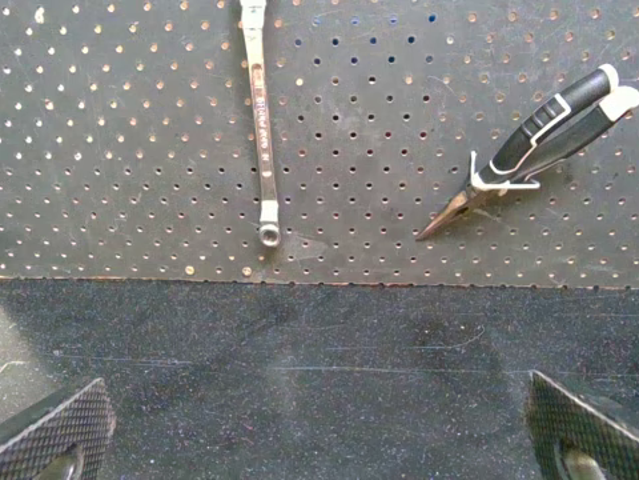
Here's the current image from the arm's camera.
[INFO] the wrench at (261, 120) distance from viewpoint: 32cm.
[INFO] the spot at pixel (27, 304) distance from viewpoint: 37cm.
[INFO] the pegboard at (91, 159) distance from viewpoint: 35cm.
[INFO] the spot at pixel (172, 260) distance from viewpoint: 38cm.
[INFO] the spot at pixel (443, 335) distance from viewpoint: 33cm.
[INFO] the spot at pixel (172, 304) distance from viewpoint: 37cm.
